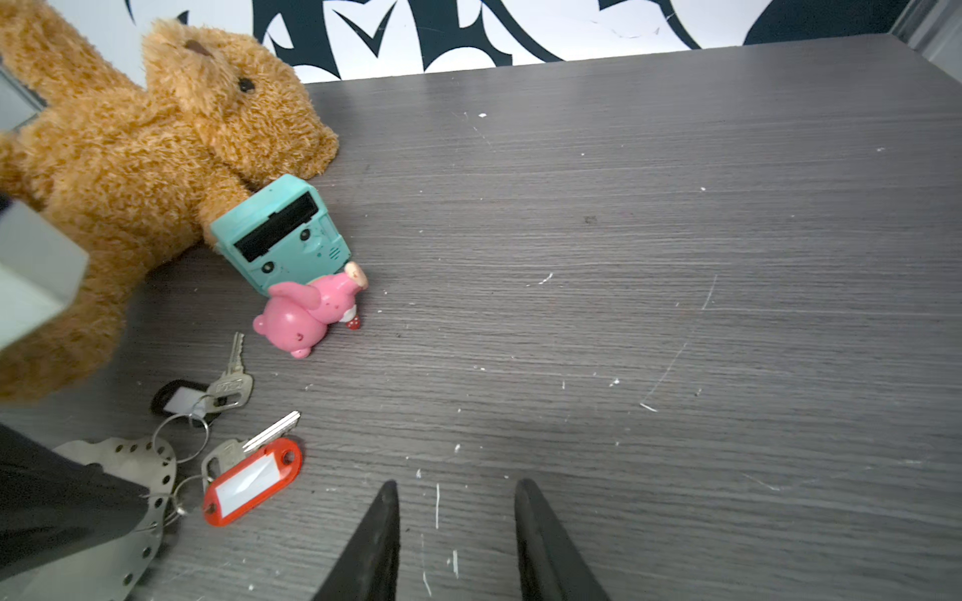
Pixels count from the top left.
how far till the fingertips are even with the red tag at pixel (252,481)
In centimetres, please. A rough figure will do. Something like 5 centimetres.
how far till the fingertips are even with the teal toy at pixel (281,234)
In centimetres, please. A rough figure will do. Something like 14 centimetres.
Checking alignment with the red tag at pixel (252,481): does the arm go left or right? Left for the red tag at pixel (252,481).
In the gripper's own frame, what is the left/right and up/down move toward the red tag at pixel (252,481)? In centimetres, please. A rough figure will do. The sideways and vertical offset from the gripper's axis to the red tag at pixel (252,481) is 10 centimetres to the left and 6 centimetres down.
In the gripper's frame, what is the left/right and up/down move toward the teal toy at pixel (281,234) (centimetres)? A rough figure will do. The gripper should go 11 centimetres to the left and 3 centimetres up.
